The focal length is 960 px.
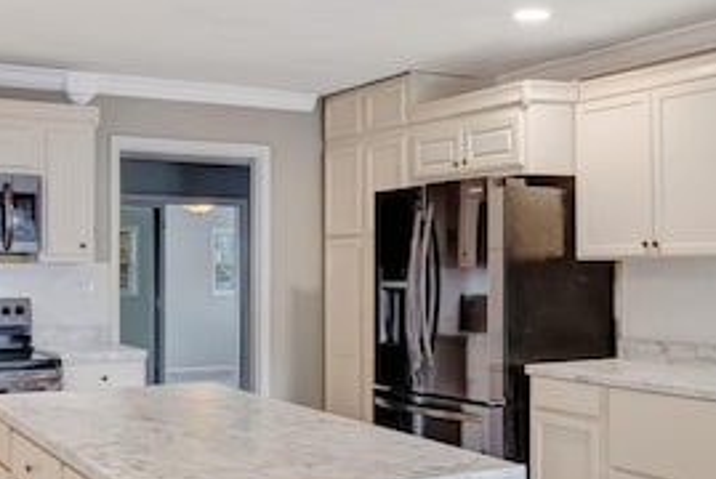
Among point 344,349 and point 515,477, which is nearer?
point 515,477

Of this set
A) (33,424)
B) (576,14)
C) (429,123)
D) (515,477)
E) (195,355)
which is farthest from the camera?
(195,355)

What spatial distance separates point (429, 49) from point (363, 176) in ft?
3.28

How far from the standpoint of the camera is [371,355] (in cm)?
516

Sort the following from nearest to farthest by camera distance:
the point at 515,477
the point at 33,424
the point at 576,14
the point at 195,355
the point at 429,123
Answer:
the point at 515,477 < the point at 33,424 < the point at 576,14 < the point at 429,123 < the point at 195,355

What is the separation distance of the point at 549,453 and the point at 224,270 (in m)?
3.08

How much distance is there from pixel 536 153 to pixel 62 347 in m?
2.57

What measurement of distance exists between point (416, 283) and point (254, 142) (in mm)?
1483

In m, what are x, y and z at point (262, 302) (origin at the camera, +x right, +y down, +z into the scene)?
(-0.57, 0.37, 5.60)

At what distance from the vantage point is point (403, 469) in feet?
6.93

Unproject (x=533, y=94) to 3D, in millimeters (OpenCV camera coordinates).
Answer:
(759, -637, 4366)

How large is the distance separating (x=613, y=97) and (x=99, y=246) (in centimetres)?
266

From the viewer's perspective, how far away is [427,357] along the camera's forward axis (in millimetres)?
4607

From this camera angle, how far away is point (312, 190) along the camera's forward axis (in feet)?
18.9

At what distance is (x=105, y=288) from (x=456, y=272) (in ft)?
6.25

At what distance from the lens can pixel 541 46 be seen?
459 centimetres

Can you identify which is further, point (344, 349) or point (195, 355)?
point (195, 355)

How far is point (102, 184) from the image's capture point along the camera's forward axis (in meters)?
5.08

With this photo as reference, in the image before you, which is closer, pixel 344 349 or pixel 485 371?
pixel 485 371

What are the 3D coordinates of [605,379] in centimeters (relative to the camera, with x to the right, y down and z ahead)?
(99, 57, 402)

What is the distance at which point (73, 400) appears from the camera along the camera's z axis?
3.00m

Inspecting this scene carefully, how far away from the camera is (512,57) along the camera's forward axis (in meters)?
4.84

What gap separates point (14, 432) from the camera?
279 cm
